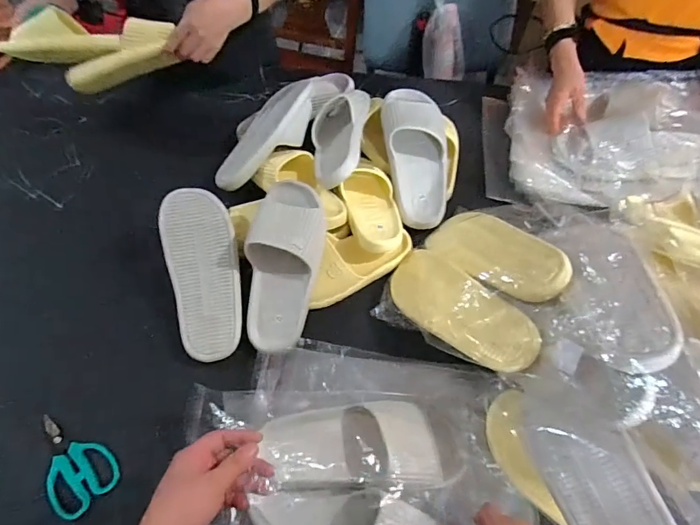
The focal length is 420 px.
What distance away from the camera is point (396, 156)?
77.4 cm

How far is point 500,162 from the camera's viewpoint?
83.0 centimetres

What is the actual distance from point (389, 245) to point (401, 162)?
0.165m

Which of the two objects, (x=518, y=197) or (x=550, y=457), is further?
(x=518, y=197)

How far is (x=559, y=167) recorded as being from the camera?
0.792m

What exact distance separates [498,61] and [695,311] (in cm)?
117.1

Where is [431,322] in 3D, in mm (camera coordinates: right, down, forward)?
(118, 88, 619)

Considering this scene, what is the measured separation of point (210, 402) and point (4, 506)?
1043mm

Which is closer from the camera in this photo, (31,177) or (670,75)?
(31,177)

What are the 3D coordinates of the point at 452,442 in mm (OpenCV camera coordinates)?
(139, 246, 576)

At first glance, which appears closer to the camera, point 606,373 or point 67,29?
point 606,373

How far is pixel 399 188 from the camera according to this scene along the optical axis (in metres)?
0.764

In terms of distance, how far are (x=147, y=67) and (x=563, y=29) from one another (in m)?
0.786

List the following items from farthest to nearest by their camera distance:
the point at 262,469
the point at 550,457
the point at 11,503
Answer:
the point at 11,503, the point at 550,457, the point at 262,469

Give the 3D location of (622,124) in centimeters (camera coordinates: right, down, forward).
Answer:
(47.6, -24.1, 76.2)

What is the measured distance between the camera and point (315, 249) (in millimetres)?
651

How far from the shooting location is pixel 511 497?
54.8cm

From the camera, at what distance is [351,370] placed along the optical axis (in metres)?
0.621

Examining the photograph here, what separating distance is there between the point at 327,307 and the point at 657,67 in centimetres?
88.2

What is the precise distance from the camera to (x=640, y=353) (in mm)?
433

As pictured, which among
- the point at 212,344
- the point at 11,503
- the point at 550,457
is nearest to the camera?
the point at 550,457

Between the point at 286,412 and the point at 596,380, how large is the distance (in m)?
0.383

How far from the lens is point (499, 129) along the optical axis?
836 millimetres
